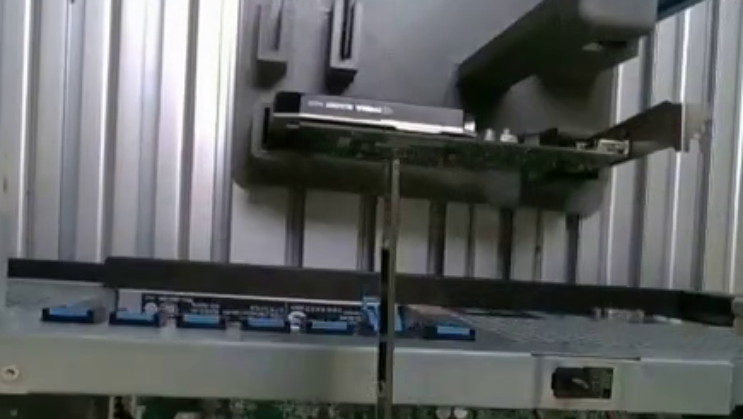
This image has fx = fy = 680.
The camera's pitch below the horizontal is 78 deg.
